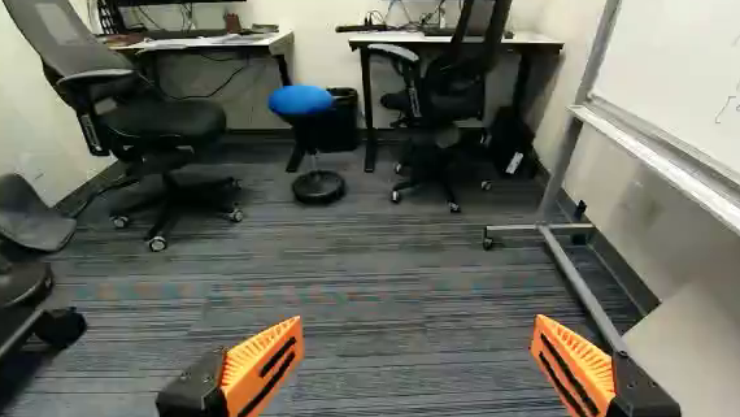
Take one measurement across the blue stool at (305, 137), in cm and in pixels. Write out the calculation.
Physical size ≈ 60.5 cm
Endpoints: (298, 84), (315, 202)
Size in the image = √((315 - 298)² + (202 - 84)²) = 119 px
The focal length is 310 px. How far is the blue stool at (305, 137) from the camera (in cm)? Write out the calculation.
Distance from the camera = focal length × physical size / size in the image = 310 × 60.5 / 119 = 157.6 cm
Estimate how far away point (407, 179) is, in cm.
210.3
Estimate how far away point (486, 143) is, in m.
2.48
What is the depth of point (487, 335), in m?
1.17
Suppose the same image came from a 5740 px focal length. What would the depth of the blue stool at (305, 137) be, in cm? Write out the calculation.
Distance from the camera = focal length × physical size / size in the image = 5740 × 60.5 / 119 = 2918.2 cm
